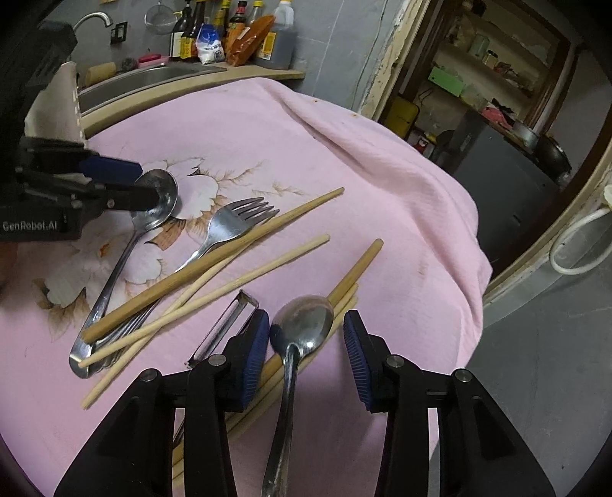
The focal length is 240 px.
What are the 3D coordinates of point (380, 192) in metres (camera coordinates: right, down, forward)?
(0.079, -0.065, 0.229)

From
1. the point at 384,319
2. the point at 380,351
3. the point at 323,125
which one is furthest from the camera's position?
the point at 323,125

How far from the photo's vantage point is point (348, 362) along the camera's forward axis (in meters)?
0.121

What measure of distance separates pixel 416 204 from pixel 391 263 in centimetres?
8.2

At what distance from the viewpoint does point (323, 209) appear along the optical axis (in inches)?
7.69

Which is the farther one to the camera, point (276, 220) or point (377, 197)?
point (377, 197)

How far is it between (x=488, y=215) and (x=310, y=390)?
1.131 m

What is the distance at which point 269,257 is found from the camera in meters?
0.156

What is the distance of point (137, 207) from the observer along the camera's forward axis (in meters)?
0.126

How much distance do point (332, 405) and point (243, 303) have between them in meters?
0.075

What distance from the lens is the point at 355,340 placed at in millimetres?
97

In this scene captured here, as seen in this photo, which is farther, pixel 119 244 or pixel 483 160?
pixel 483 160

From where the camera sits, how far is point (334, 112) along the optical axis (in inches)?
11.70

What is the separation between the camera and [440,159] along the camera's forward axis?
1.172 meters

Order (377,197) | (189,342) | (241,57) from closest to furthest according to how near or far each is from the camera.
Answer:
1. (189,342)
2. (377,197)
3. (241,57)

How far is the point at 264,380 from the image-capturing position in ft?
0.339

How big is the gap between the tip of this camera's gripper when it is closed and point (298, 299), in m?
0.013

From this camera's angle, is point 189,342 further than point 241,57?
No

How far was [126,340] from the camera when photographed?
0.098m

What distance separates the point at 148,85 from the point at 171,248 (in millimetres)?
465

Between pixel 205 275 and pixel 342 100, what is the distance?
67.7 centimetres

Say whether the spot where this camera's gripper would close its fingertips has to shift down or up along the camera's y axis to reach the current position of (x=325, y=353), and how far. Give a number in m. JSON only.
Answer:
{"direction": "down", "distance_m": 0.018}

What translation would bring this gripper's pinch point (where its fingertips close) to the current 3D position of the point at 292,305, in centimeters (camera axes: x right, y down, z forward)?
(-0.7, -0.8, 0.2)

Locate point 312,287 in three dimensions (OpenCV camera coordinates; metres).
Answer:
(0.005, 0.020, 0.149)

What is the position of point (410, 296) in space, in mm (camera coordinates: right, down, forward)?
(78, 30, 157)

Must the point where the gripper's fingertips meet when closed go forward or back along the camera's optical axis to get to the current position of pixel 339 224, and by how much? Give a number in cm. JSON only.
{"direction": "forward", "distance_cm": 6.0}

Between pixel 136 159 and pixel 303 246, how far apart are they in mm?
197
